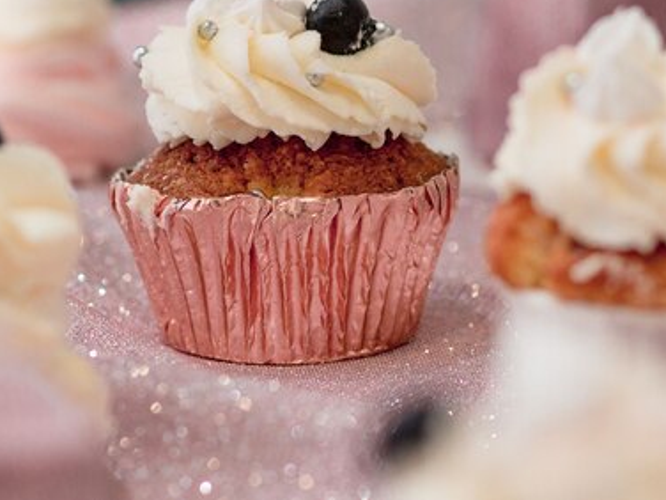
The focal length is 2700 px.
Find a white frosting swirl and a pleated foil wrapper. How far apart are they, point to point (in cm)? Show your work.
White frosting swirl: at (659, 144), depth ≈ 43.7 cm
Pleated foil wrapper: at (287, 270), depth ≈ 52.0 cm
Difference across the image ≈ 6.8 cm
Depth difference = 52.0 − 43.7 = 8.3 cm
Straight-line distance = √(difference across the image² + depth difference²) = √(6.8² + 8.3²) = 10.7 cm
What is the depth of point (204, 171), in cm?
52.2
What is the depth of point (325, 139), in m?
0.518
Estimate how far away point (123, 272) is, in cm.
57.0
